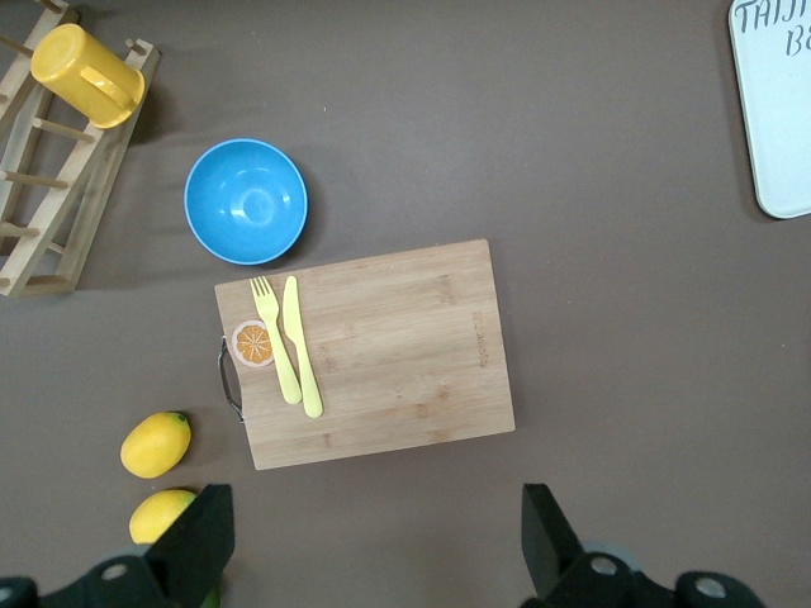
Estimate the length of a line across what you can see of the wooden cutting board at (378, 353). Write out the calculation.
Real size ~ 32.0 cm
Opposite edges: (239, 376), (500, 334)
Apparent size = sqrt((500 - 239)**2 + (376 - 334)**2) = 264 px
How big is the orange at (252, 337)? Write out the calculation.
Real size ~ 5.5 cm
Opposite edges: (252, 321), (252, 366)
Apparent size = 366 - 321 = 45 px
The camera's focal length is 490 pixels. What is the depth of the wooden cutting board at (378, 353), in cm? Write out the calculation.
Depth = focal length * real size / apparent size = 490 * 32.0 / 264 = 59.4 cm
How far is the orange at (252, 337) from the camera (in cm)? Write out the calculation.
Depth = focal length * real size / apparent size = 490 * 5.5 / 45 = 59.9 cm
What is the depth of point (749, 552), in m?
0.632
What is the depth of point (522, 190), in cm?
58.1
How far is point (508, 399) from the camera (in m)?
0.598
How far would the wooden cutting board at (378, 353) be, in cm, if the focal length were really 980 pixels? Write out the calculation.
Depth = focal length * real size / apparent size = 980 * 32.0 / 264 = 118.8 cm
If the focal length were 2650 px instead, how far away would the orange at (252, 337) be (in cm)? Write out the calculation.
Depth = focal length * real size / apparent size = 2650 * 5.5 / 45 = 323.9 cm
